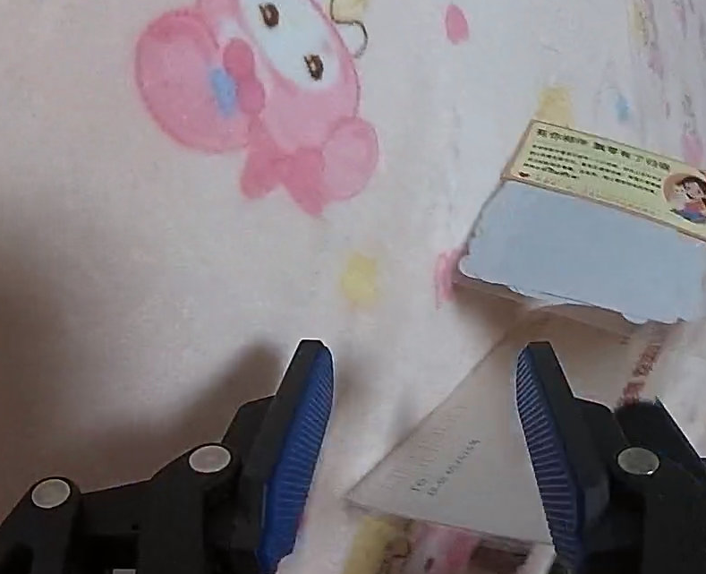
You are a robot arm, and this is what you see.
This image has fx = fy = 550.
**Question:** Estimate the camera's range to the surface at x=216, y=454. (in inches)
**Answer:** 3.3

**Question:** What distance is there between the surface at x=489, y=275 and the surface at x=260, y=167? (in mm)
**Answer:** 95

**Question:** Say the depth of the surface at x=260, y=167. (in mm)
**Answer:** 138

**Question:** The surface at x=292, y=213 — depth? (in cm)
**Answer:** 14.6

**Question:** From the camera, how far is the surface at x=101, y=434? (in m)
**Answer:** 0.112

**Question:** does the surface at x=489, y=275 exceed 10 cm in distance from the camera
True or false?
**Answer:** True.

